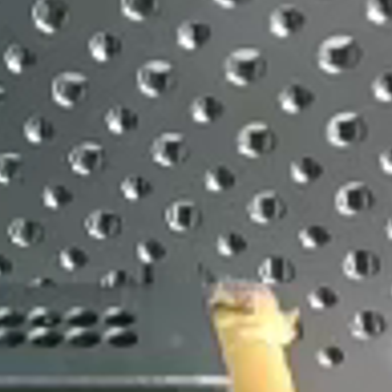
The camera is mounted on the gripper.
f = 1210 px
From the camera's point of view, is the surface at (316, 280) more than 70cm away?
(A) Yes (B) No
B

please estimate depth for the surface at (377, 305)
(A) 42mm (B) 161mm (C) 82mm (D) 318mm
D

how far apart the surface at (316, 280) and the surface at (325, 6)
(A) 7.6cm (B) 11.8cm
A

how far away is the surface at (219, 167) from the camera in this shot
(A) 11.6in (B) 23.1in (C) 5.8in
A

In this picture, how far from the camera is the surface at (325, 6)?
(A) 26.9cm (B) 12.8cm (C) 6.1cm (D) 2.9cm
A

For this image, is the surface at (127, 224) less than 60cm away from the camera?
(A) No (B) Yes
B

